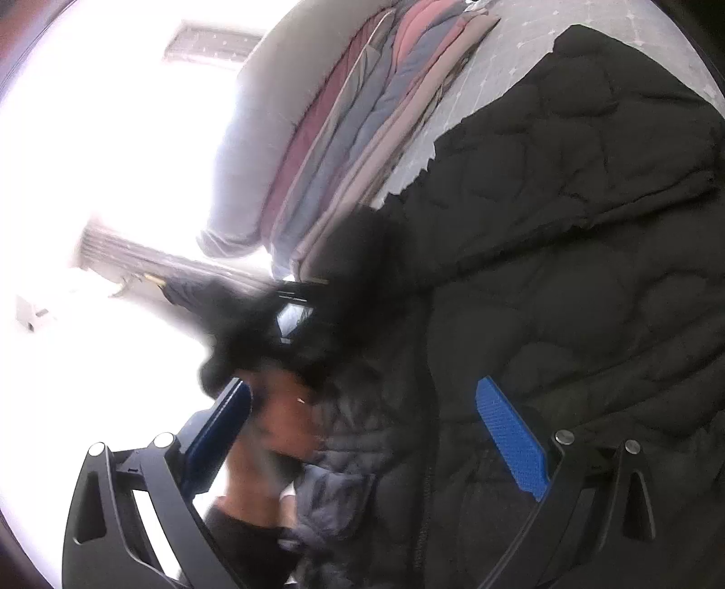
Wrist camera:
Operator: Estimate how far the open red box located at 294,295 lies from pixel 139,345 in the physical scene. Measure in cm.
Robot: I don't see any open red box in this image.
Operator: Estimate the camera's range to pixel 476,514. Measure in cm.
Robot: ~12.1 cm
Operator: Is pixel 212,196 or is the jacket located at 567,272 the farther one from the camera?
Robot: Pixel 212,196
Operator: Pixel 251,378: less than 30 cm from camera?
Robot: Yes
